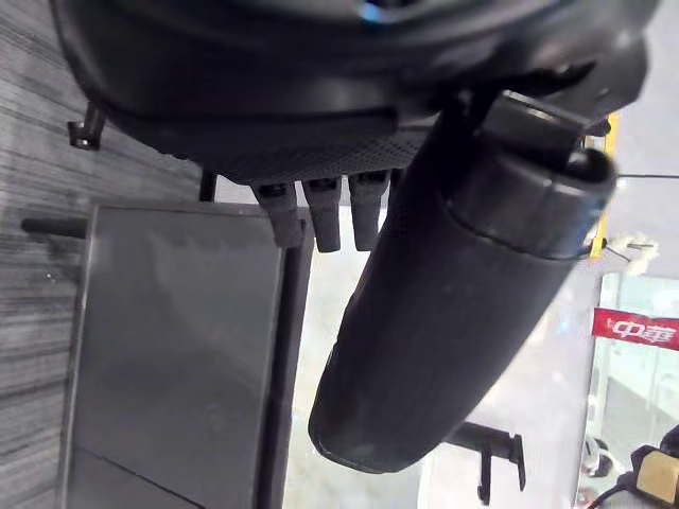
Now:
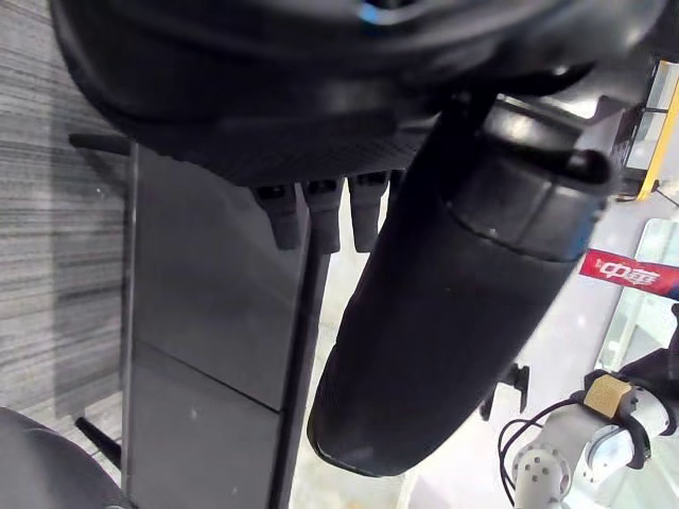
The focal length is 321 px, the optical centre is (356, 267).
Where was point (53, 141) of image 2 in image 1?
[3, 227]
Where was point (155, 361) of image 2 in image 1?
[96, 472]
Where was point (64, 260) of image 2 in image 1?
[1, 354]
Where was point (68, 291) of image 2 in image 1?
[3, 390]
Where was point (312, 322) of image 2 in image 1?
[284, 410]
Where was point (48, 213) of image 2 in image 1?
out of view
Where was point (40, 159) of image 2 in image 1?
out of view
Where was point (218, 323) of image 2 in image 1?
[174, 420]
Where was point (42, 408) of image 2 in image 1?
out of view
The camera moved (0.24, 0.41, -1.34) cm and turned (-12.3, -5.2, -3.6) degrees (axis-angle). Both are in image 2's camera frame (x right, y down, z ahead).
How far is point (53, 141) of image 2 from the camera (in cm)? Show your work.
Match in image 1: (3, 227)
Lens distortion: small
Corrected for the turn = (3, 227) rotated by (12.3, 5.2, 3.6) degrees = (50, 140)
Shift in x = 50 - 53 = -3 px, too small to triangulate
Estimated depth ~ 68.2 cm
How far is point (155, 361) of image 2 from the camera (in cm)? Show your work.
Match in image 1: (96, 472)
Lens distortion: small
Corrected for the turn = (96, 472) rotated by (12.3, 5.2, 3.6) degrees = (154, 364)
Shift in y = 364 - 361 = 3 px, too small to triangulate
Estimated depth ~ 55.7 cm
